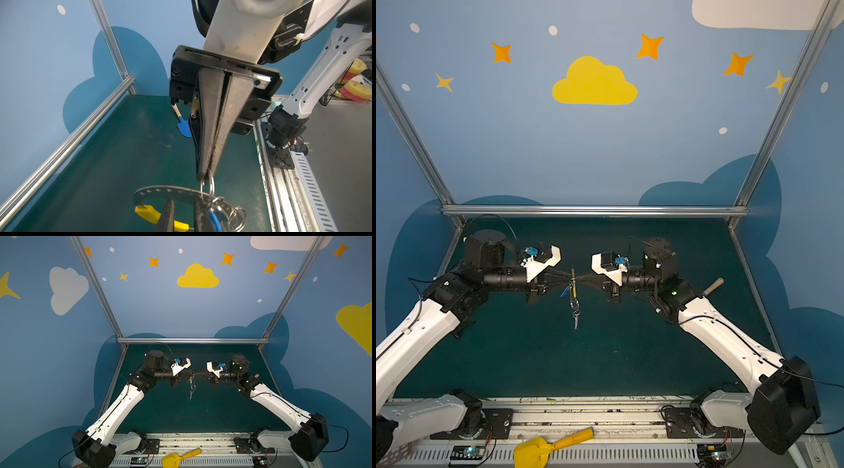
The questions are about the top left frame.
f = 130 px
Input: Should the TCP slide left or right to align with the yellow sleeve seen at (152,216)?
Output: Left.
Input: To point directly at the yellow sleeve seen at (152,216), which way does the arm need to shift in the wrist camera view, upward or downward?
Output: Down.
